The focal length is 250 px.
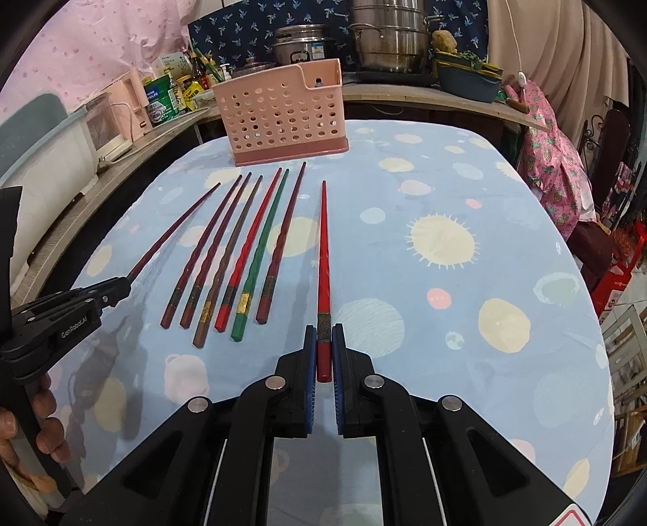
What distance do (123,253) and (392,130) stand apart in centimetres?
48.3

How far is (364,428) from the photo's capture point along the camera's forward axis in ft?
0.20

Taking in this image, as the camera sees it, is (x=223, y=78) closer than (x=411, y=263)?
No

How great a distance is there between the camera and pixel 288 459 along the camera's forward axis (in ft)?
0.38

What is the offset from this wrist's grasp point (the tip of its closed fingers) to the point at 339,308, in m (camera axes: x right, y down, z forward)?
(0.009, -0.010, 0.049)

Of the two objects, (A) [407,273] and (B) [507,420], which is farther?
(A) [407,273]

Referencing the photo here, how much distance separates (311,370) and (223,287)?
0.15m

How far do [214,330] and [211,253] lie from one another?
86 millimetres

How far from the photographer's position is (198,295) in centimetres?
19.8

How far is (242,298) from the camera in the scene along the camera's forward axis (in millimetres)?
186

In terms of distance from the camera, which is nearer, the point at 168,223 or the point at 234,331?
the point at 234,331

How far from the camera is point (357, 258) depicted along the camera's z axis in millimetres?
205

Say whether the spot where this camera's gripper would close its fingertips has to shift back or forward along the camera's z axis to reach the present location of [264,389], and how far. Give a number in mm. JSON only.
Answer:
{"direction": "back", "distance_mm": 61}

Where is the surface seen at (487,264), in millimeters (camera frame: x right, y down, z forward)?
(139, -6, 184)

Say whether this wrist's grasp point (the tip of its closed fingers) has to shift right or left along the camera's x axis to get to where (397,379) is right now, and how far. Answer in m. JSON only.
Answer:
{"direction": "right", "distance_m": 0.043}

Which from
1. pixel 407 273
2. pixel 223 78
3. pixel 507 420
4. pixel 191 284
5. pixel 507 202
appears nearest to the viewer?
pixel 507 420

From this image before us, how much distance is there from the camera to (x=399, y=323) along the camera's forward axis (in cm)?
16.4

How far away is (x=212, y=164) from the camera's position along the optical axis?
0.39 m

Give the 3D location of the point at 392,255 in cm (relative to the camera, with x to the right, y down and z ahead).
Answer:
(5.6, -1.4, 20.3)

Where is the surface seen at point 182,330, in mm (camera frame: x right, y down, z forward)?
(-118, 49, 180)

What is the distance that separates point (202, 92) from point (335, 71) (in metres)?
0.77

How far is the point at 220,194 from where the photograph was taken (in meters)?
0.31

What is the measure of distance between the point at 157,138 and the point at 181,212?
0.32m

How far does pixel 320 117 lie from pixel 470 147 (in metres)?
0.26

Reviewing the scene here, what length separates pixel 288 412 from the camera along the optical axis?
0.06 m

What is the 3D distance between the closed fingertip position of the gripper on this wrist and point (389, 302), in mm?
66

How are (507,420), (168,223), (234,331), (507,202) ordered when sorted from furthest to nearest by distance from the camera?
(168,223), (507,202), (234,331), (507,420)
